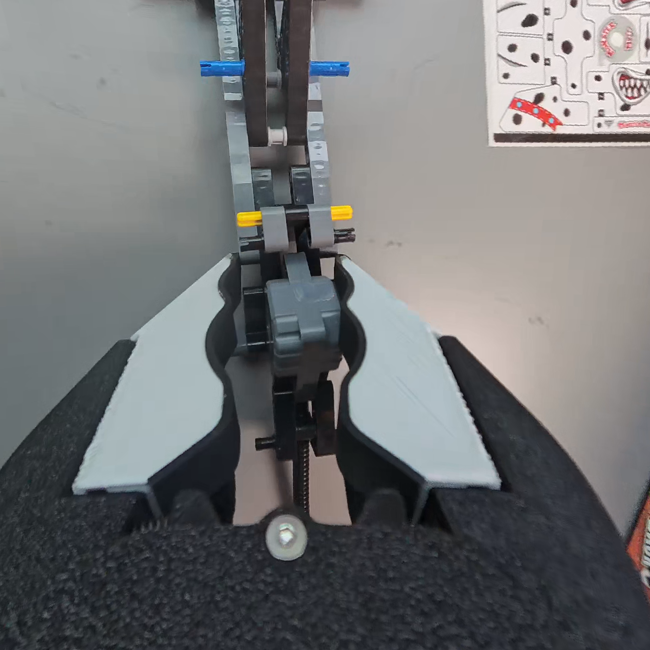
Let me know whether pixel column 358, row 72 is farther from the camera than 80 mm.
Yes.

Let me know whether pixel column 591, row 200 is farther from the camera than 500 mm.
No.

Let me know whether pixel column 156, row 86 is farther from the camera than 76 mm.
Yes.

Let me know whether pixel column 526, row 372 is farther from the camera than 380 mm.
No.

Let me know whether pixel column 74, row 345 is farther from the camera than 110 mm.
Yes.

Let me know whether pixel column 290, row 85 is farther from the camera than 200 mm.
No.

